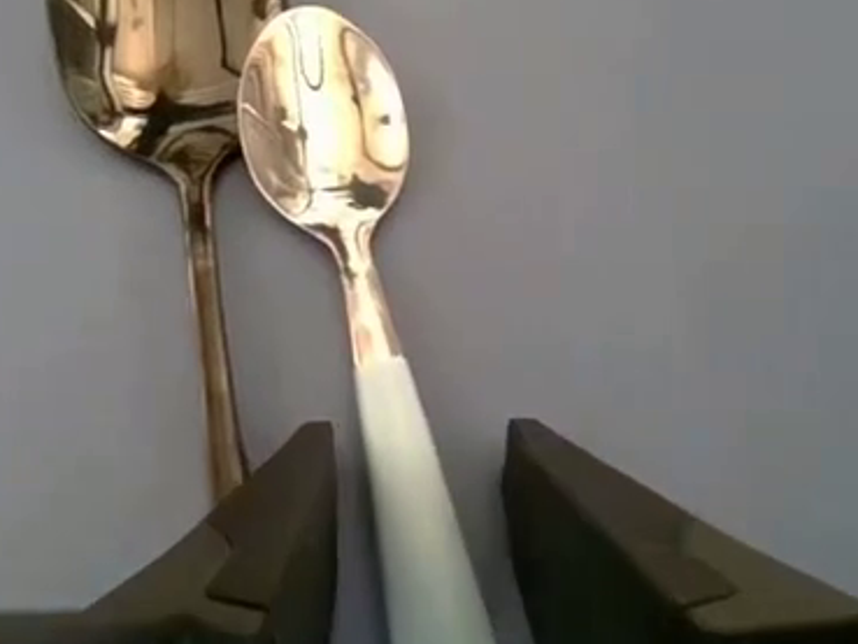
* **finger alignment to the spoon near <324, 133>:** Left: 1.2 cm and up: 4.5 cm.
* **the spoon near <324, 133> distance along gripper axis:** 2.4 cm.
